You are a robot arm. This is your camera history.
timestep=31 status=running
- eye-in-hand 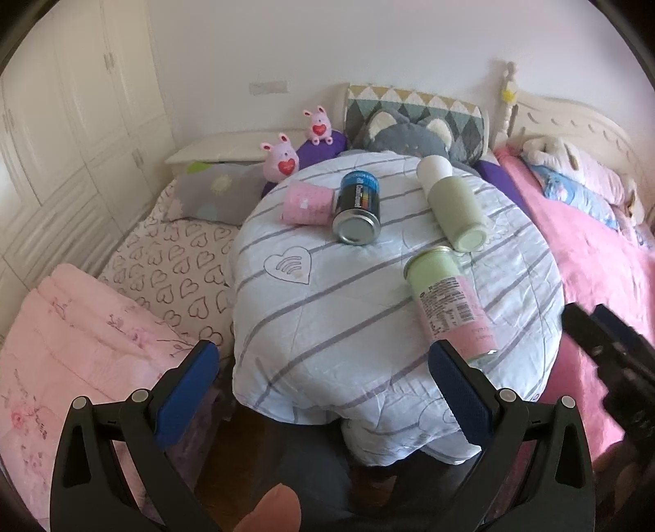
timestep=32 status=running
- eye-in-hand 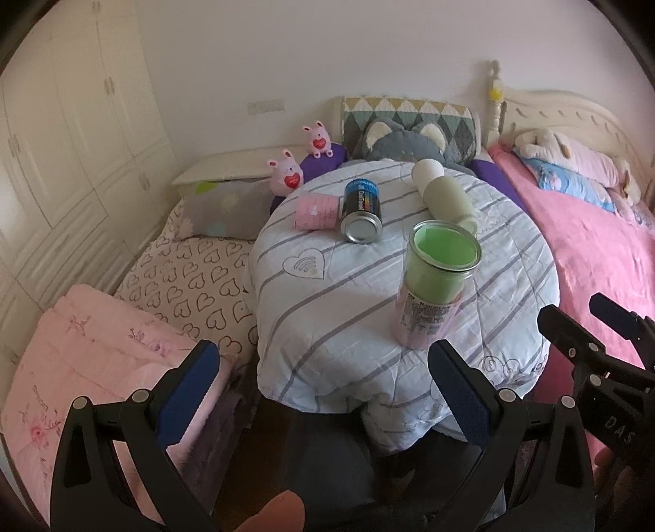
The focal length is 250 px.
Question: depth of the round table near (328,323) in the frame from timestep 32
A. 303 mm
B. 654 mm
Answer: A

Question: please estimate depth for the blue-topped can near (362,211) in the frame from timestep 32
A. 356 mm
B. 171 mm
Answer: A

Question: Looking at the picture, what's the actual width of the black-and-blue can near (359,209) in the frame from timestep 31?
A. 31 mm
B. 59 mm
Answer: B

